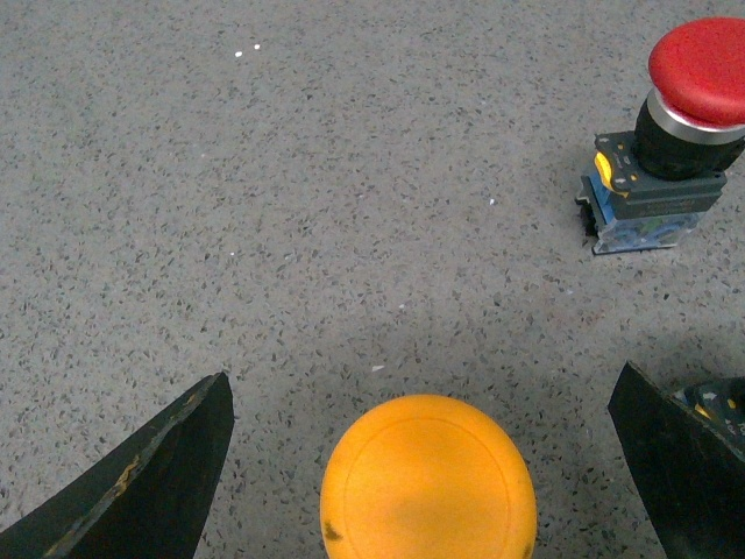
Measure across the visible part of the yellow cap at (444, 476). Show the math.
True size ≈ 3.6 cm
Edges: (325, 476), (529, 476)
Size in the image = 529 - 325 = 204 px
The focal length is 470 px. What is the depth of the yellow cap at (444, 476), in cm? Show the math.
Depth = focal length × true size / size in the image = 470 × 3.6 / 204 = 8.3 cm
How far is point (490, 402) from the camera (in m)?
0.160
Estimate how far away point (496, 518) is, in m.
0.077
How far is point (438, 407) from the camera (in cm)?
8.8
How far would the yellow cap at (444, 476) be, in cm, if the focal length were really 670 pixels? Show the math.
Depth = focal length × true size / size in the image = 670 × 3.6 / 204 = 11.8 cm
